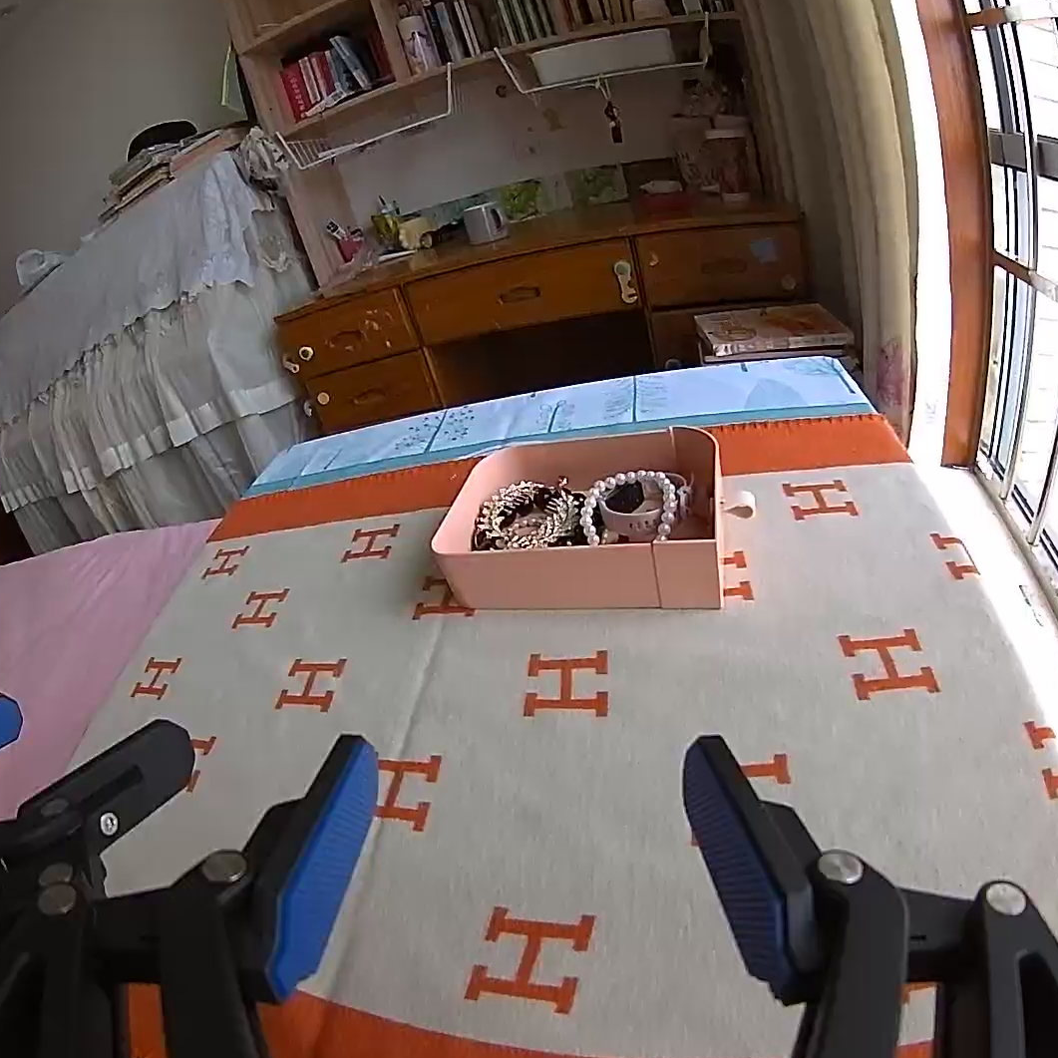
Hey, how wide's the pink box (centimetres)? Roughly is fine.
~18 cm
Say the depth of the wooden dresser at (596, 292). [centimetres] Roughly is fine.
~112 cm
